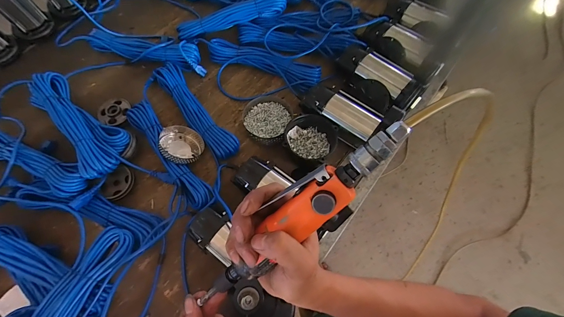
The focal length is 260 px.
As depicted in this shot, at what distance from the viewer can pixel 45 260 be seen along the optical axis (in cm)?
54.9

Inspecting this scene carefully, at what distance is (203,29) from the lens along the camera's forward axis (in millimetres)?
811

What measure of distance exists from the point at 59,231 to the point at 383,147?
0.81 metres

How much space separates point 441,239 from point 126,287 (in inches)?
62.01

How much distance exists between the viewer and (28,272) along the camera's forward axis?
53.9 centimetres

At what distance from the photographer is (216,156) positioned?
679mm

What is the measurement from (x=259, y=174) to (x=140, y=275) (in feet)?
1.16

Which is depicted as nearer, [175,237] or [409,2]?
[175,237]

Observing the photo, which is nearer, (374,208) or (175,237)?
(175,237)

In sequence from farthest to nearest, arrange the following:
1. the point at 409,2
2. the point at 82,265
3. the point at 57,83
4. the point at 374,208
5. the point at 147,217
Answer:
the point at 374,208 > the point at 409,2 > the point at 57,83 > the point at 147,217 > the point at 82,265

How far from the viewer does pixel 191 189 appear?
60.6 cm

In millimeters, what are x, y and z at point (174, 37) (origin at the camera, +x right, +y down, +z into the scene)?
(-354, -401, 859)

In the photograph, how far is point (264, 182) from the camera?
58.7cm

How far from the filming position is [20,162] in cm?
63.4

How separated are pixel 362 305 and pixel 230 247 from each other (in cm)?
15.8

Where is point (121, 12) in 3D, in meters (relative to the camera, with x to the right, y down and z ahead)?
(-0.553, -0.503, 0.899)

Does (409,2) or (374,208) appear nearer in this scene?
(409,2)

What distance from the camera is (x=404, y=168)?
5.279ft

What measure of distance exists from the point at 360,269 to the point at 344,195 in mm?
1348

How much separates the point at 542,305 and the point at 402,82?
1.63 meters

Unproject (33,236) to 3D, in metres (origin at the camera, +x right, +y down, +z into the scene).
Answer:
(-0.598, 0.187, 0.625)

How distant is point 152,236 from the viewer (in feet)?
1.92

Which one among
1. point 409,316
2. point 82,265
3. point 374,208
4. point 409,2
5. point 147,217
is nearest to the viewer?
point 409,316
